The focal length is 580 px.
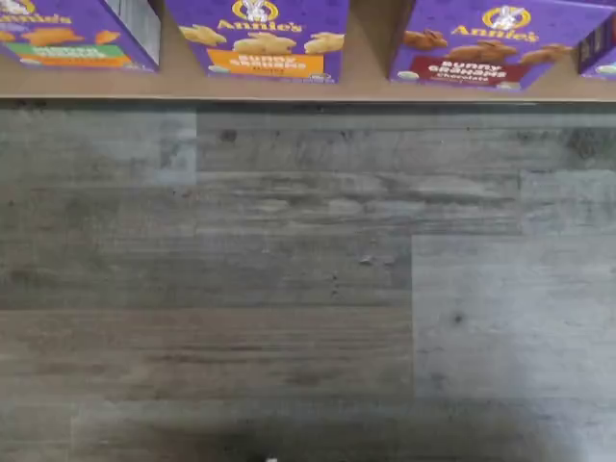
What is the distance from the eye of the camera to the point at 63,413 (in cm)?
65.4

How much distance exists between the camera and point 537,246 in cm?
66.5

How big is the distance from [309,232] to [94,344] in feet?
0.895

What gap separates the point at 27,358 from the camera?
0.657m

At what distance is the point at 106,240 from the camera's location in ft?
2.178

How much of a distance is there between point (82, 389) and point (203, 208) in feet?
0.799

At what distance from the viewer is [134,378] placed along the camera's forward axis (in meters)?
0.656

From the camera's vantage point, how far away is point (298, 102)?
0.610 metres

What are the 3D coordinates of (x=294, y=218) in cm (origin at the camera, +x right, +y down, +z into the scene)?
(-2.6, -2.7, 66.6)

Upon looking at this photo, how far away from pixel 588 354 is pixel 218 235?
1.447 feet

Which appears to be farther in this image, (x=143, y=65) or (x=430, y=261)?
(x=430, y=261)

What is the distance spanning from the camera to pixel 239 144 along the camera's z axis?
670 mm

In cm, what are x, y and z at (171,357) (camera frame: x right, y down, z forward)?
(-16.3, 13.1, 65.8)

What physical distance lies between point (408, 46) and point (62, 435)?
550 mm

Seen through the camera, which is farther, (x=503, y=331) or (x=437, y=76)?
(x=503, y=331)

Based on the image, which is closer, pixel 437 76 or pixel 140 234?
pixel 437 76

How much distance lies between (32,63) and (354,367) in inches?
18.10

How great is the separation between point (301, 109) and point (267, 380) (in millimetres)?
313

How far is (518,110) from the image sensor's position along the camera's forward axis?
67.3 cm

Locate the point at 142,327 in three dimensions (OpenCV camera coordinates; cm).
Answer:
(-19.6, 9.7, 65.9)

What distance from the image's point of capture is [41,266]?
2.173 ft
